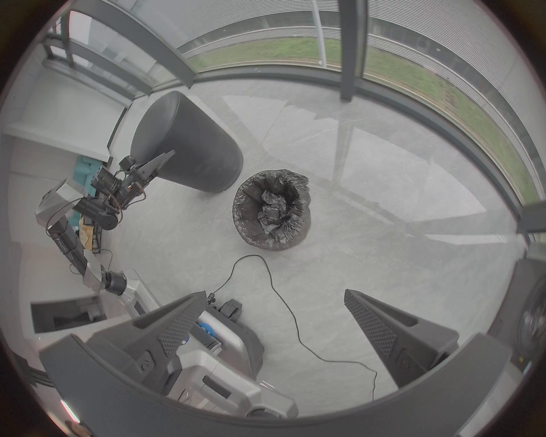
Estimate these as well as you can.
(1) Which is closer: pixel [148, 272], pixel [329, 261]?
(A) pixel [329, 261] (B) pixel [148, 272]
Solution: (A) pixel [329, 261]
(2) How much is the distance from pixel [329, 261] to pixel [148, 272]?
(A) 29.8 centimeters (B) 142.4 centimeters (C) 65.1 centimeters
Solution: (B) 142.4 centimeters
(3) the depth at pixel [240, 306]?
(A) 67.7 centimeters (B) 34.6 centimeters
Solution: (A) 67.7 centimeters
(4) Estimate the distance from the camera to pixel [281, 131].
(A) 8.9 centimeters (B) 17.6 centimeters (C) 69.9 centimeters (D) 35.1 centimeters
Solution: (C) 69.9 centimeters
